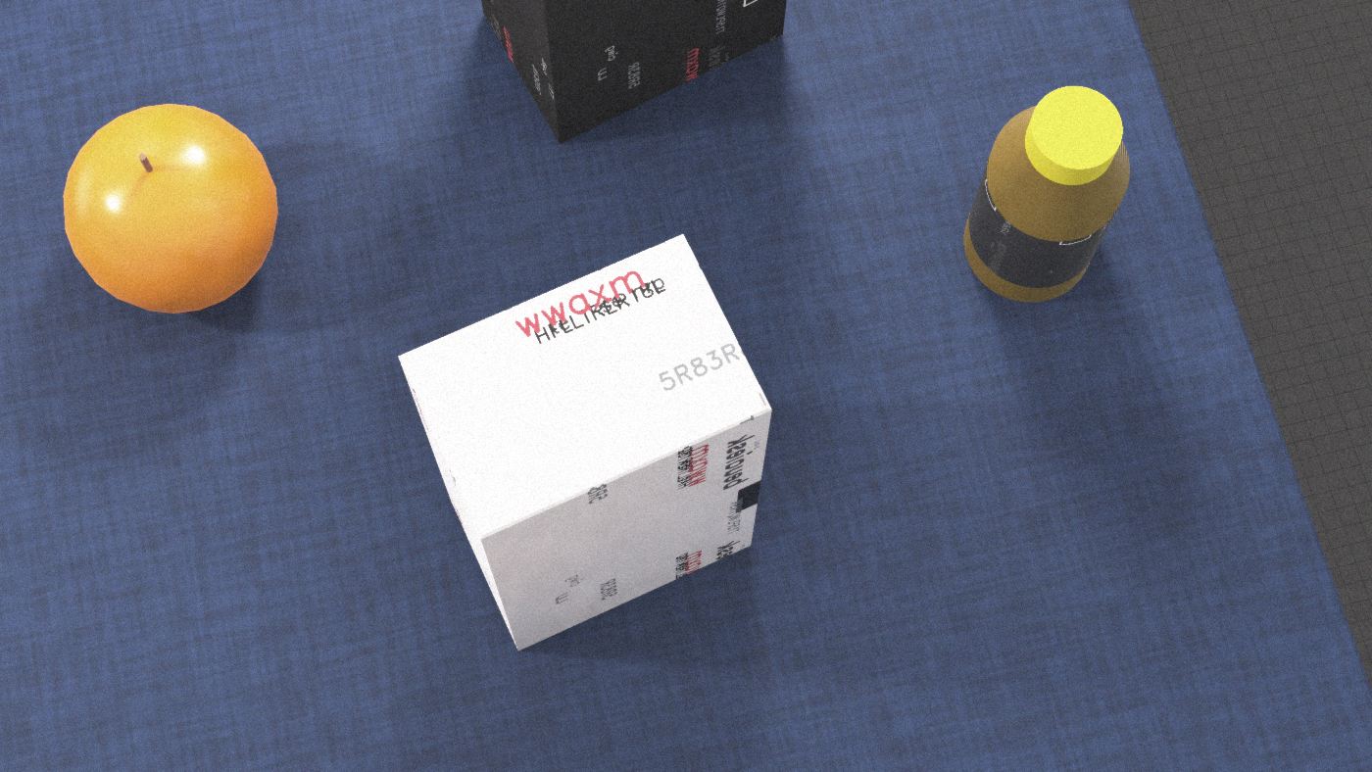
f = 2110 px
1. the depth at the box at 596,438 in centimetres? Leave out the unit.
59.5
2. how far away is the bottle at 1048,195 from the camera in this shot
(Unit: centimetres) Leave out the unit.
70.6
3. Quick one: depth of the surface at 621,280 in centimetres? Leave out the unit.
61.1
4. Can you measure the surface at 621,280 to the box at 596,438 in centimetres? Leave out the unit.
4.8
